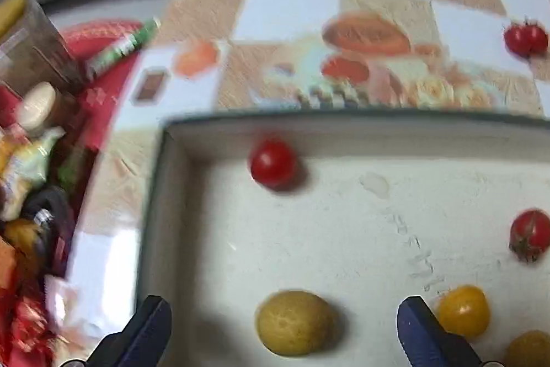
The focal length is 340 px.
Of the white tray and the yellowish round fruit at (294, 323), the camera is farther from the white tray.
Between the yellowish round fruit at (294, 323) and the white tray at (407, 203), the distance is 7 cm.
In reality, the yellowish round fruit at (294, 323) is 3 cm wide.
